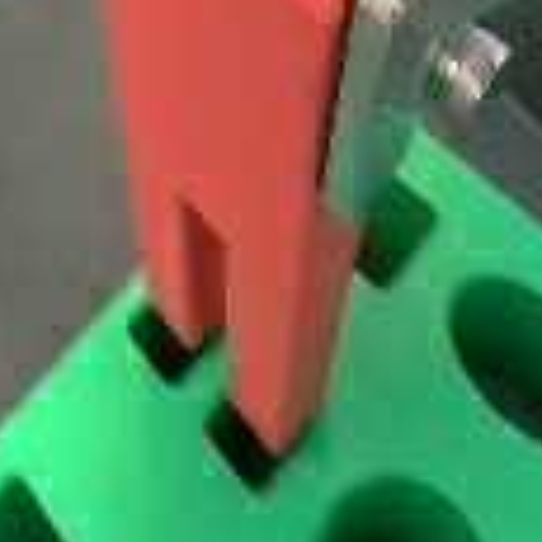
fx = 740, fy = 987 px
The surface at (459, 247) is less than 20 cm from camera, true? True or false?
False
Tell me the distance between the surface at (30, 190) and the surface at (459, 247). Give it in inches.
8 in
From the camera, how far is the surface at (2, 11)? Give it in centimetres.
40 cm
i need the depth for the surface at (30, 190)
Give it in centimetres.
34 cm
